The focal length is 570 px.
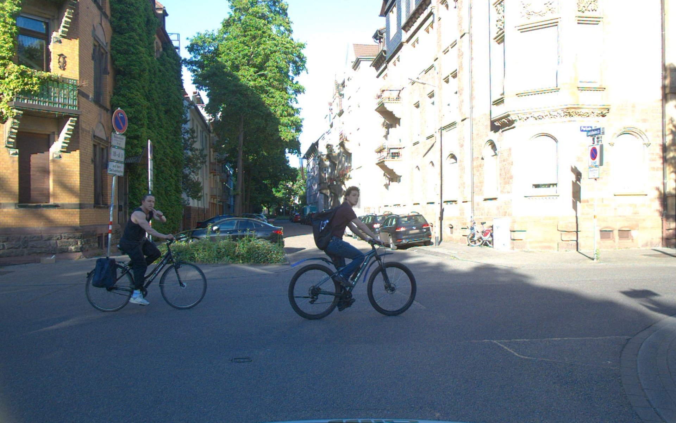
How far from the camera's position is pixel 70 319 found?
7998 millimetres

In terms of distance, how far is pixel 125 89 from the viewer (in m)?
22.5

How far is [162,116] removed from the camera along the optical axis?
3095 cm

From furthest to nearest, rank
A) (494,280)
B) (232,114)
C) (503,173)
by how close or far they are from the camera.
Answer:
(232,114)
(503,173)
(494,280)

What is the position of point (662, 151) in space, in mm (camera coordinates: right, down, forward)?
(11239, -1898, 20068)

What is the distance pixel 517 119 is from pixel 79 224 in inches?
600

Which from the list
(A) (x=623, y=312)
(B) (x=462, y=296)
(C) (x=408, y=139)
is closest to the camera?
(A) (x=623, y=312)

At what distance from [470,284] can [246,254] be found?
8.97m

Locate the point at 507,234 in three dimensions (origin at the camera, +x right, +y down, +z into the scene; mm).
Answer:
(6006, 934, 20849)

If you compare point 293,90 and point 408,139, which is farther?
point 293,90

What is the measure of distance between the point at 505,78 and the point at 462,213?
6.72m

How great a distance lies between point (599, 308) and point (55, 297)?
9487 millimetres

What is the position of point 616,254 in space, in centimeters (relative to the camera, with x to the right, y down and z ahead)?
(852, 137, 1776)

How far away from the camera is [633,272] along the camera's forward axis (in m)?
13.0

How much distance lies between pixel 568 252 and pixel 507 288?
29.7 ft

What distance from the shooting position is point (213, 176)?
67182 millimetres

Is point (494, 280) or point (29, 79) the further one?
point (29, 79)

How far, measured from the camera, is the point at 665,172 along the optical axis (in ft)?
65.6

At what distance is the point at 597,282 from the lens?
1121 cm

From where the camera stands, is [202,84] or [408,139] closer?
[408,139]

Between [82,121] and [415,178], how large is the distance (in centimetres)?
2047

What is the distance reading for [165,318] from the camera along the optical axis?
816cm

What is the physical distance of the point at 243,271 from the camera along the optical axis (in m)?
15.6
